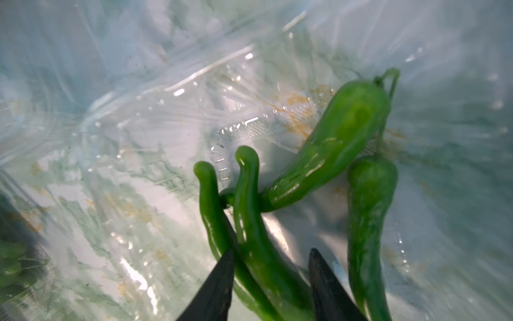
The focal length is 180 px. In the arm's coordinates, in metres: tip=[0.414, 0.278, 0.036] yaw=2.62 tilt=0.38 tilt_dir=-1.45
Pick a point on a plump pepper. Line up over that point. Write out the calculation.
Plump pepper: at (341, 133)
Spot straight below the gripper: (266, 259)
Error right in the image ≈ 0.032 m
Error up in the image ≈ 0.063 m
Image right, in the arm's axes = (cos(yaw), sin(yaw)) = (cos(2.62), sin(2.62)) = (-0.867, 0.498)
Image up, in the arm's axes = (-sin(yaw), cos(yaw)) = (-0.498, -0.867)
Move = error right × image right + error up × image up = 0.032 × (-0.867, 0.498) + 0.063 × (-0.498, -0.867) = (-0.059, -0.039) m
New position = tip + move = (0.414, 0.278) + (-0.059, -0.039) = (0.355, 0.239) m
Distance to move = √((-0.059)² + (-0.039)²) = 0.071 m
Lined up already (within 0.02 m)? 0.071 ≥ 0.02, so no
